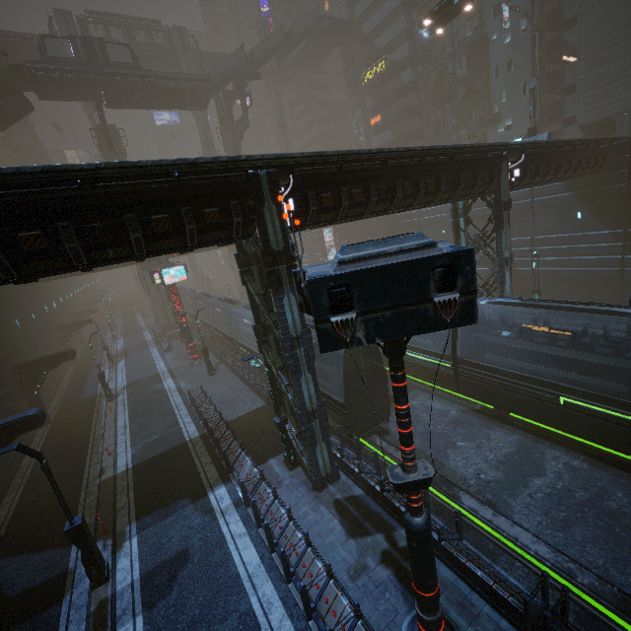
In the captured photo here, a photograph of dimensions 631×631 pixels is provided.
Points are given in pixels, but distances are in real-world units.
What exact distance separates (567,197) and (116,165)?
30.8 metres

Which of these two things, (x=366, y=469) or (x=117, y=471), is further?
(x=117, y=471)

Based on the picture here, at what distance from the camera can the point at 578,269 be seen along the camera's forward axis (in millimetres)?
25703

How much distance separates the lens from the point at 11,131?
6266 centimetres

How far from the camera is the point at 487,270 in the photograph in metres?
32.0

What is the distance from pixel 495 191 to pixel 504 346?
8143 millimetres

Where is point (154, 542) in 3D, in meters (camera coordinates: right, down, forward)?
(-6.04, 8.51, 11.81)

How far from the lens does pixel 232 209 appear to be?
8.95 metres

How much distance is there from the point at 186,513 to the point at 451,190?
58.8 ft

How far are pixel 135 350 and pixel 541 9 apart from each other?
60.1 meters

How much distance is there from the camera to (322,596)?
337 inches

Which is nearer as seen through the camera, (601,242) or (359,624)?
(359,624)

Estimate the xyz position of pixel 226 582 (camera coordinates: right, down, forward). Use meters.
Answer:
(-2.81, 8.39, 9.92)

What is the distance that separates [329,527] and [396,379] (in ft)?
27.3

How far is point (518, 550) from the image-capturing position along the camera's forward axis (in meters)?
10.0

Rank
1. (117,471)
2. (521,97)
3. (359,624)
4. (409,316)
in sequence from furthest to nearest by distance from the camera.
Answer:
(521,97)
(117,471)
(359,624)
(409,316)

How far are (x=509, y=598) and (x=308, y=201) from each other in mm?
11905

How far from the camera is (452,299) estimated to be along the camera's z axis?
491 centimetres

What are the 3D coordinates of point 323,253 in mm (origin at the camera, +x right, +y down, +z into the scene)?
(1487, -10931, 55969)

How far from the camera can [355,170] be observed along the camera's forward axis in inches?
427

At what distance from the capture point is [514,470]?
13.2 m

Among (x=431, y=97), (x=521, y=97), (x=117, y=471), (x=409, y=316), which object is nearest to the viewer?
(x=409, y=316)

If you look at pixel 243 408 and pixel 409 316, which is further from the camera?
pixel 243 408
